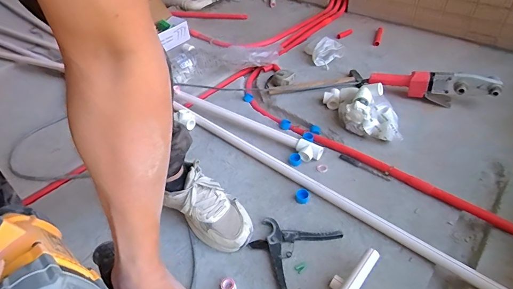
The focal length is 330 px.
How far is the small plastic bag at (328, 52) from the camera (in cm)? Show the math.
Endpoints: (330, 37), (317, 66)
True size ≈ 11.3 cm
Apparent size = sqrt((330 - 317)^2 + (66 - 37)^2) = 32 px
Depth = focal length * true size / apparent size = 330 * 11.3 / 32 = 116.5 cm
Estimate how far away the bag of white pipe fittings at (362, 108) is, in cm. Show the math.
Endpoints: (325, 92), (401, 139)
True size ≈ 25.0 cm
Apparent size = sqrt((401 - 325)^2 + (139 - 92)^2) = 89 px
Depth = focal length * true size / apparent size = 330 * 25.0 / 89 = 92.7 cm
